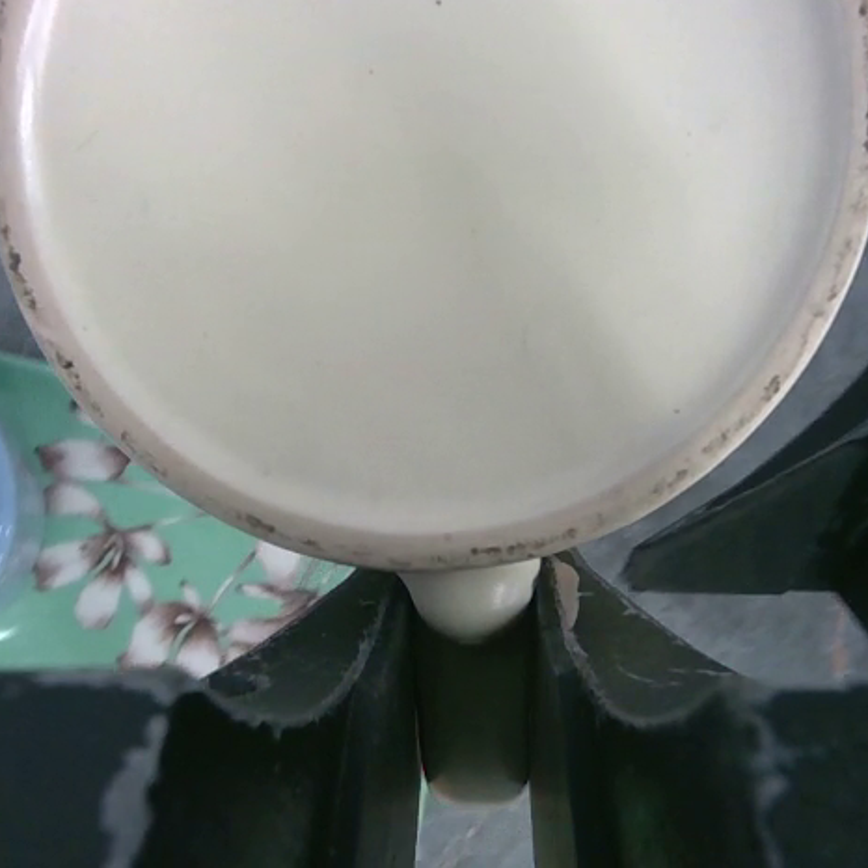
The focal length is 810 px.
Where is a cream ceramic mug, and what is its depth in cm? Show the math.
Location: (434, 220)
Endpoints: (23, 306), (837, 306)
Span in the image = 837 - 23 = 814 px
Physical span ~ 9.3 cm
Depth = focal length * physical span / span in the image = 810 * 9.3 / 814 = 9.3 cm
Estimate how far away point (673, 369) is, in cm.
9.1
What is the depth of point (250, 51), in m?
0.092
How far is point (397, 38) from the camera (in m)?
0.091
